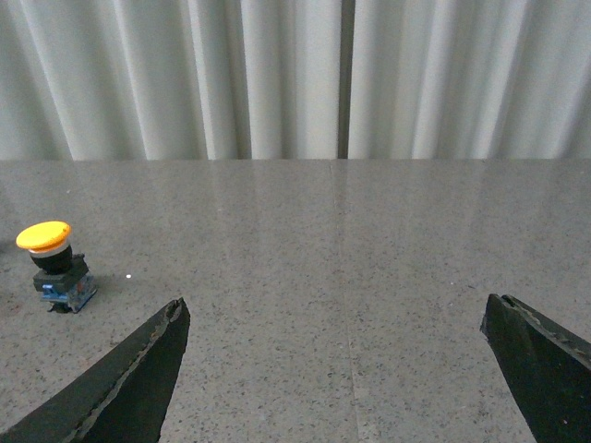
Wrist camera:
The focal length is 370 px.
gap fingertips the yellow cap @ 46,235 - 0.29 meters.
